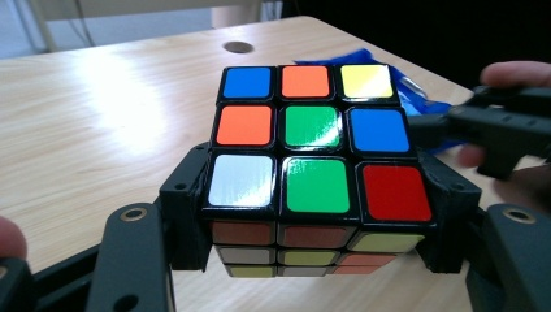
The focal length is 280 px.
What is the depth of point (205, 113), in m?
0.32
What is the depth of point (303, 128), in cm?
8.9
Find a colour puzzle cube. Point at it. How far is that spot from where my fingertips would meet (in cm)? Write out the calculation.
Where the fingertips would meet: pixel (300, 160), depth ≈ 11.2 cm
Colour puzzle cube: pixel (316, 209), depth ≈ 7.6 cm
Ahead = object depth - fingertip depth = 7.6 - 11.2 = -3.6 cm
Right of the fingertips ≈ 0.1 cm
Down from the fingertips ≈ 1.3 cm
Total distance = √(ahead² + right² + down²) = √((-3.6)² + 0.1² + 1.3²) = 3.8 cm
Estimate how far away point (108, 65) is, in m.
0.37
